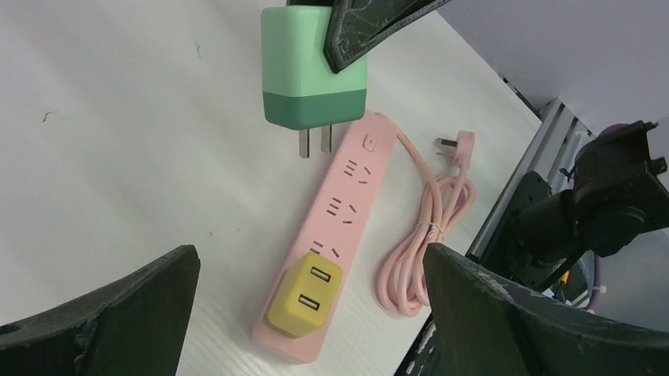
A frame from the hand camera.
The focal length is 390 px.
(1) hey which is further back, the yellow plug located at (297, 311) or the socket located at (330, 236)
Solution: Comparing how far the yellow plug located at (297, 311) and the socket located at (330, 236) are from the camera, the farther is the socket.
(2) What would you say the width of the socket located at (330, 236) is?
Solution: Side to side, the width of the socket located at (330, 236) is about 0.044 metres.
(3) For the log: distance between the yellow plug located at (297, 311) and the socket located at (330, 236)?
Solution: The Euclidean distance from the yellow plug located at (297, 311) to the socket located at (330, 236) measures 0.089 metres.
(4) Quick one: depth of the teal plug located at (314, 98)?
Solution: Along the camera's viewing axis, the teal plug located at (314, 98) is 0.151 metres out.
